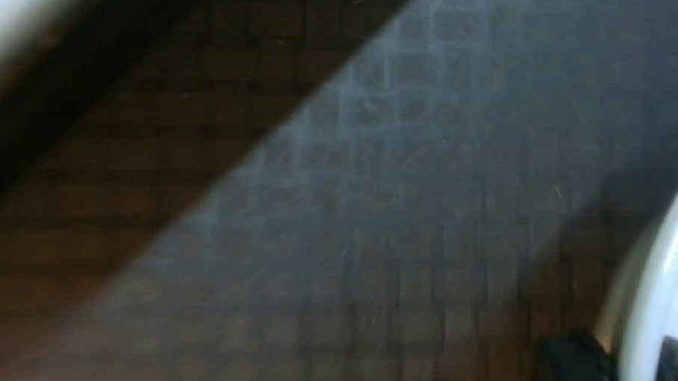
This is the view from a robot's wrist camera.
Could you estimate how far the spot at pixel x=496, y=180 is from the camera?
=> 165 mm
Compute the depth of the spot at pixel x=209, y=247 in camera coordinates.
=> 158 mm
Say the depth of the spot at pixel x=255, y=362.
=> 158 mm
Work out how far the spot at pixel x=203, y=159 is from the camera's viewpoint.
=> 158 mm
The spot at pixel x=4, y=324 is how far from the camera?
=> 152 mm
Let me know the depth of the spot at pixel x=509, y=380.
=> 163 mm
Find the distance between the spot at pixel x=236, y=291 and the camera.
=> 158 mm
